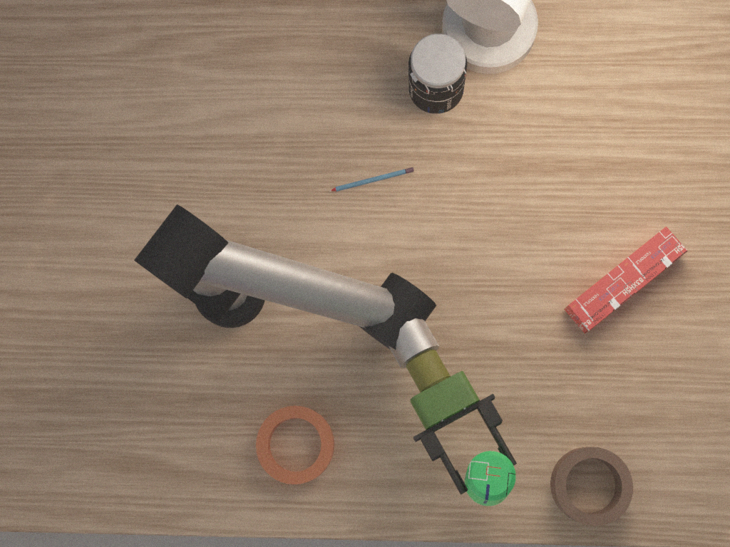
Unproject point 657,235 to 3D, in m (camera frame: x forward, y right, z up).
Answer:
(1.455, 0.419, 0.055)

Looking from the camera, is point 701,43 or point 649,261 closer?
point 649,261

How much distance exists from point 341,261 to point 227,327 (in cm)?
19.4

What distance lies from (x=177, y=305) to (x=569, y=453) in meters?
0.606

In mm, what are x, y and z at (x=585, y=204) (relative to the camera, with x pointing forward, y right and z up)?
(1508, 327, 103)

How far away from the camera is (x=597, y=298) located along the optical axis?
1443 millimetres

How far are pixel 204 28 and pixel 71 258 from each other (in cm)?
41.1

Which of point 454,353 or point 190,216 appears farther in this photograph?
point 454,353

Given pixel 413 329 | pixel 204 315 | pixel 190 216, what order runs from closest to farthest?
pixel 190 216, pixel 413 329, pixel 204 315

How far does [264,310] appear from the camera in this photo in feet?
4.928

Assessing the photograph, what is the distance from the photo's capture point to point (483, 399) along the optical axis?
53.53 inches

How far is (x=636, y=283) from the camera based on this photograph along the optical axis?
144.4cm

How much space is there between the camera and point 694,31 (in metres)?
1.546

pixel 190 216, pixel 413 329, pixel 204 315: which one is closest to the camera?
pixel 190 216

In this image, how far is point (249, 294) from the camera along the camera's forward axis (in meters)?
1.280

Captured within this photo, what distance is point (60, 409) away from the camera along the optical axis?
149.1 centimetres

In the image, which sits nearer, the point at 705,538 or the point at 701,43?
the point at 705,538

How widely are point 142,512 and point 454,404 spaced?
1.584 ft

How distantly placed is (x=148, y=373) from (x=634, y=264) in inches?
28.38

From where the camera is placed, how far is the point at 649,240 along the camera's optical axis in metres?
1.455

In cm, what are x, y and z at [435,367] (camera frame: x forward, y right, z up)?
(136.2, 9.4, -12.7)

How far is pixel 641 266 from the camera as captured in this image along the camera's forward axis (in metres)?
1.448

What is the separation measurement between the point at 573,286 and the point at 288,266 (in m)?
0.449
